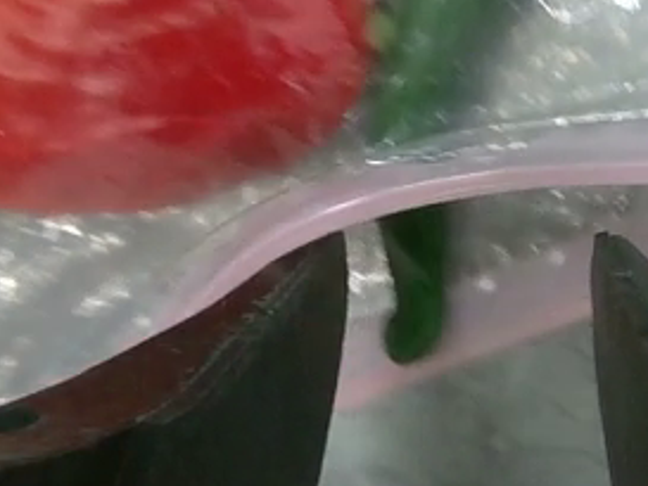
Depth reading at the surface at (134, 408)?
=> 8.6 centimetres
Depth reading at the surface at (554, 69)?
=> 16.5 centimetres
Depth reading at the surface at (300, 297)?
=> 12.2 centimetres
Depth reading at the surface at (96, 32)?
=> 14.4 centimetres
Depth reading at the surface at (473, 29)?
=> 16.5 centimetres
